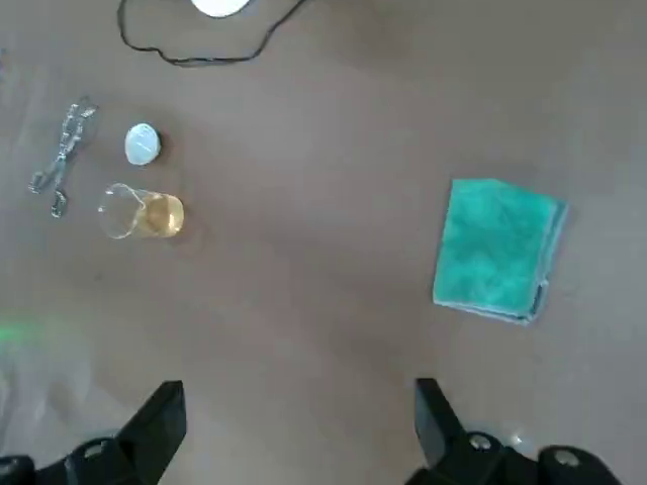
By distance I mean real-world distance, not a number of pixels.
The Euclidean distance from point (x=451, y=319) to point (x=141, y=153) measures 54.2 centimeters.
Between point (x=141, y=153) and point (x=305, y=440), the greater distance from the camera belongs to point (x=141, y=153).
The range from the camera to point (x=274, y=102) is 56.5 centimeters.
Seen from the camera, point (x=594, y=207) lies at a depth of 40.6 centimeters.
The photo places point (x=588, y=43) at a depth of 41.2 centimeters.
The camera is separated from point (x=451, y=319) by 46.2 centimeters.
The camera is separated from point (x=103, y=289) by 70.1 centimeters.
